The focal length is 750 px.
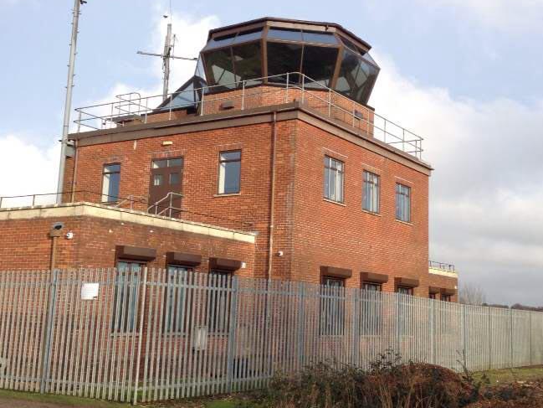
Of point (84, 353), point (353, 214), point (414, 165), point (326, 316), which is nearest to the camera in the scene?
point (84, 353)

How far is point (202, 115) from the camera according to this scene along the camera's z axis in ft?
86.9

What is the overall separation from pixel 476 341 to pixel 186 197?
38.0ft

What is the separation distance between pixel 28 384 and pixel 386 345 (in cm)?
1006

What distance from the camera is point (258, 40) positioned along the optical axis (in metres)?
26.6

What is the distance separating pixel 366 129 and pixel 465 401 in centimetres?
1708

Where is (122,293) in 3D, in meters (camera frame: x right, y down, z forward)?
(-2.88, 1.73, 14.48)

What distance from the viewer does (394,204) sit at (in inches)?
1136

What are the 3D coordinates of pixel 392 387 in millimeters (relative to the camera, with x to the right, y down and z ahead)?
(2142, 3231, 13307)

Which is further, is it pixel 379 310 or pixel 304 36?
pixel 304 36

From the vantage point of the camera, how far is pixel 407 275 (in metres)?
29.4

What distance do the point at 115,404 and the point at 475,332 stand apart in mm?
16661

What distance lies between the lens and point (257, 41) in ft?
87.5

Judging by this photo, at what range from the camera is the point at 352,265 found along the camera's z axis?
84.9ft

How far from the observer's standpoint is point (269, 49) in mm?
26581

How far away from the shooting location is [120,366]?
14347 mm

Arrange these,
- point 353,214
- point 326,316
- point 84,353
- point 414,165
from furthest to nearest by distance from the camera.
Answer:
point 414,165 → point 353,214 → point 326,316 → point 84,353

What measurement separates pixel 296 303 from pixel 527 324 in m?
17.3

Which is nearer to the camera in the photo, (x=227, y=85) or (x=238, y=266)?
(x=238, y=266)

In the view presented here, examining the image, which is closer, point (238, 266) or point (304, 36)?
point (238, 266)

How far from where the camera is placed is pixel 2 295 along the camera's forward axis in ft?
54.3

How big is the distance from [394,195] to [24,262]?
1477 centimetres

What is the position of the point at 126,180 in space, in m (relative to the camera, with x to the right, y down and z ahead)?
(-5.24, -0.85, 26.95)
